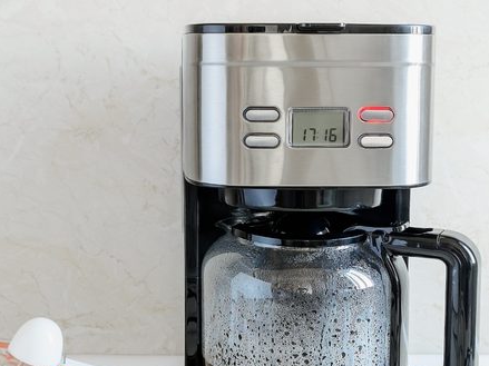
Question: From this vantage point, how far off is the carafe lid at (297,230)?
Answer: 44.6 inches

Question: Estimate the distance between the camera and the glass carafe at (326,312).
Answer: 44.5 inches

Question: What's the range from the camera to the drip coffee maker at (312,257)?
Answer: 44.7 inches

